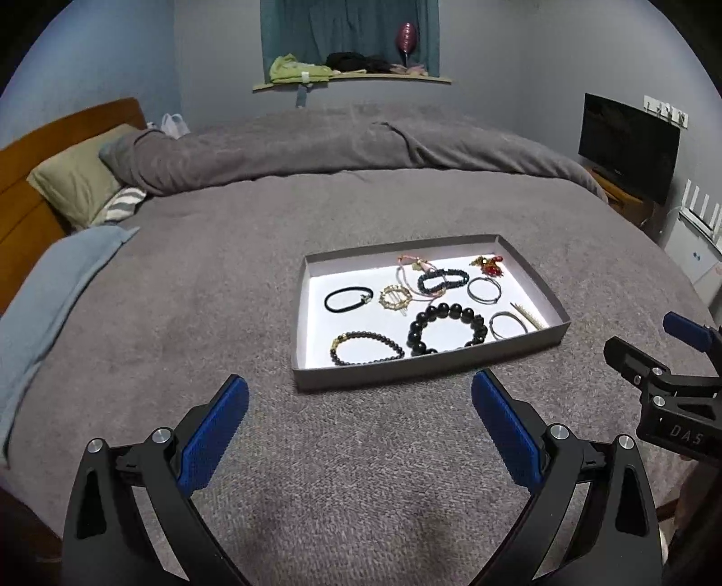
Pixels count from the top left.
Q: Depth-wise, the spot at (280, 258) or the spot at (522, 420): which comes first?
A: For the spot at (280, 258) versus the spot at (522, 420), closer to the camera is the spot at (522, 420).
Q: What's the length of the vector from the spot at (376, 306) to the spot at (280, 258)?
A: The Euclidean distance from the spot at (376, 306) to the spot at (280, 258) measures 7.3 inches.
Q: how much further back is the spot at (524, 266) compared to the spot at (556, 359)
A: The depth of the spot at (524, 266) exceeds that of the spot at (556, 359) by 3.4 inches.
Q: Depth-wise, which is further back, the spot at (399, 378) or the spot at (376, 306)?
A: In terms of distance to the camera, between the spot at (399, 378) and the spot at (376, 306) the larger belongs to the spot at (376, 306).
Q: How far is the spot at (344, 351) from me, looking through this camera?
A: The spot at (344, 351) appears at a camera distance of 11.2 inches.
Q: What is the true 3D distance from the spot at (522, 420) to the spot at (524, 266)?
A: The straight-line distance between the spot at (522, 420) and the spot at (524, 266) is 12.5 inches.
